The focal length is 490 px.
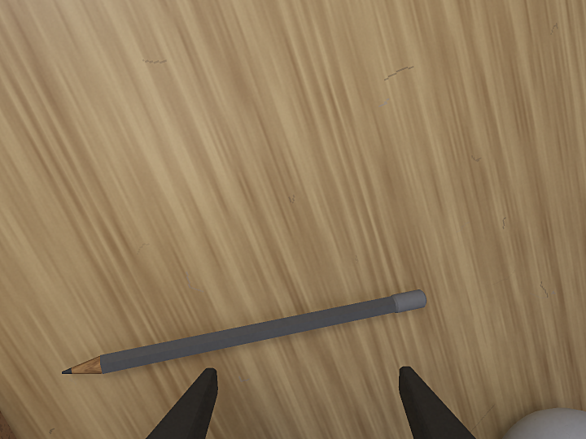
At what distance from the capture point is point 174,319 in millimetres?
182

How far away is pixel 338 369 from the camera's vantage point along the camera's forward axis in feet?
0.679

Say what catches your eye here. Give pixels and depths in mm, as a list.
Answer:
- pencil [249,333]: 184 mm

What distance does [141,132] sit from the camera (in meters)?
0.162

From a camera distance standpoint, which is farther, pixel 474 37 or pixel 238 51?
pixel 474 37

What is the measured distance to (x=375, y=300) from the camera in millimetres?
197

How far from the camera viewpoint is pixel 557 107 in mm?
200

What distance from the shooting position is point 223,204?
17.5 cm

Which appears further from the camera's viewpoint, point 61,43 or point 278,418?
point 278,418

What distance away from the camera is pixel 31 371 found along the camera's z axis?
0.174 m

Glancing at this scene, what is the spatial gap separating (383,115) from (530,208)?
0.081 metres

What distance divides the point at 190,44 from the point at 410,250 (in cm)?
11.5

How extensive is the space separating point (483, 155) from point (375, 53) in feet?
0.204

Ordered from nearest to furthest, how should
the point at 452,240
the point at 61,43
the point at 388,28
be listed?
the point at 61,43 < the point at 388,28 < the point at 452,240

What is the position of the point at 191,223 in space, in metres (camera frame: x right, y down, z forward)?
(-0.036, 0.002, 0.174)

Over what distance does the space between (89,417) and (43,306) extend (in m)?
0.048

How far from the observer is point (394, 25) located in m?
0.174

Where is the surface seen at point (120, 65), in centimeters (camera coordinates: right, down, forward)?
(-5.5, -4.9, 15.5)
